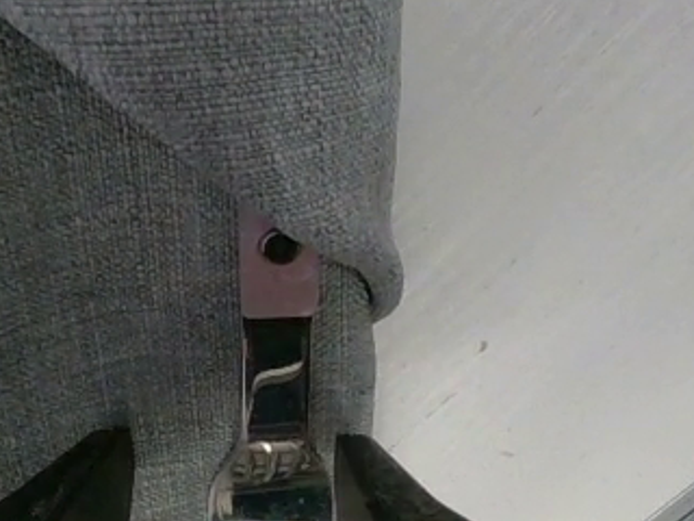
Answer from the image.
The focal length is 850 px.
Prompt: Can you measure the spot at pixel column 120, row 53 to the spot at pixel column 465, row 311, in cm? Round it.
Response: around 9 centimetres

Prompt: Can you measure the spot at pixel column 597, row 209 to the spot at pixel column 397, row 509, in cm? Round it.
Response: around 8 centimetres

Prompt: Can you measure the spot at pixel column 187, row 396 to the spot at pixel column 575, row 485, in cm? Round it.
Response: around 11 centimetres

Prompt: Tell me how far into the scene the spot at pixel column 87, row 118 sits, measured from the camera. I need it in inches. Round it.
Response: around 4 inches

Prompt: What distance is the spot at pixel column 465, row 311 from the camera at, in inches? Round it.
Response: around 6 inches

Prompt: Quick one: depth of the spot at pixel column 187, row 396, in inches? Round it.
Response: around 5 inches

